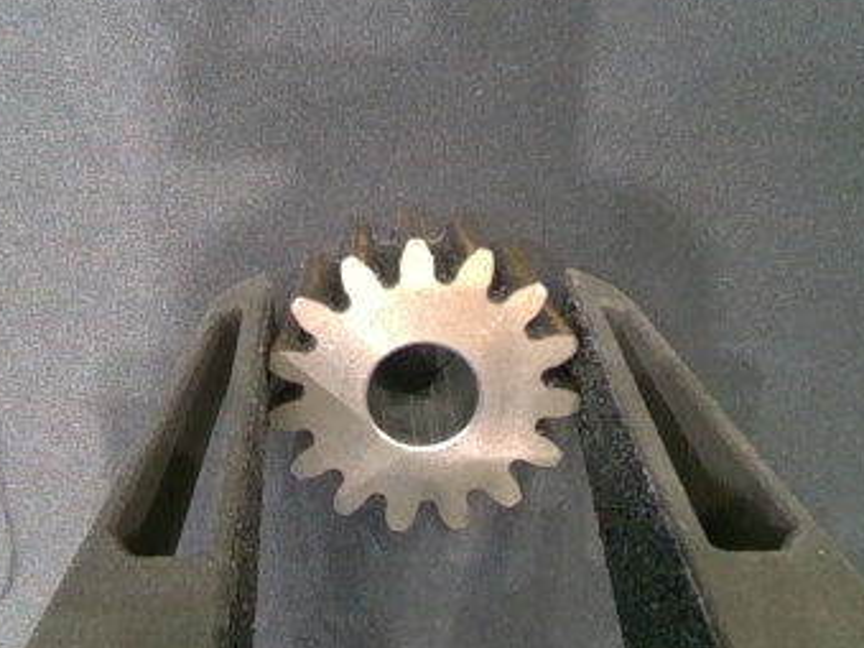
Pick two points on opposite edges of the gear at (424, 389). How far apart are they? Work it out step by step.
Real size ~ 3.7 cm
Endpoints: (424, 241), (424, 501)
Size in the image = 501 - 241 = 260 px
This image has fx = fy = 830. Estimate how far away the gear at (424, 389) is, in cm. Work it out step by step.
Distance from the camera = focal length * real size / size in the image = 830 * 3.7 / 260 = 11.8 cm
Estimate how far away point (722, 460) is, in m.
0.087
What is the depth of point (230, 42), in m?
0.118
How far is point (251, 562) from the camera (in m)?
0.085
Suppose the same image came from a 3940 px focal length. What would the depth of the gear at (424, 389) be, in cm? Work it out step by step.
Distance from the camera = focal length * real size / size in the image = 3940 * 3.7 / 260 = 56.1 cm
